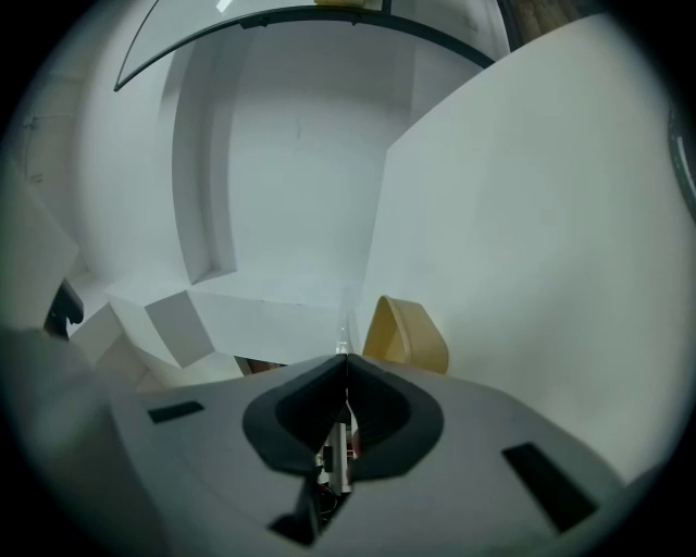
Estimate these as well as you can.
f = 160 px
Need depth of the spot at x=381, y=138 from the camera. Around 478 millimetres.
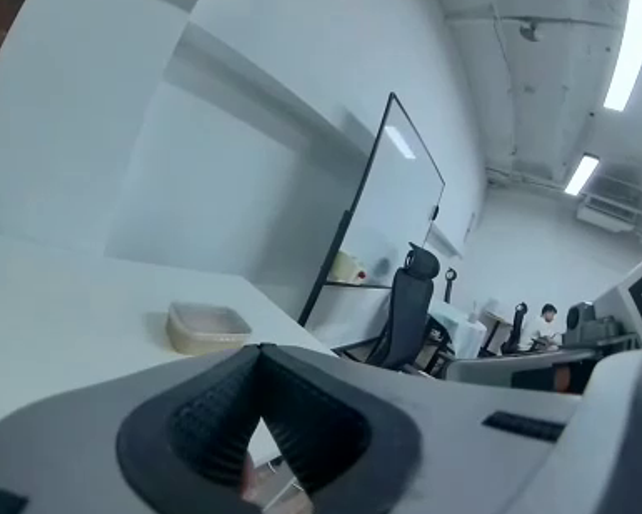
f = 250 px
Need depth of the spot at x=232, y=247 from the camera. Around 1037 millimetres.
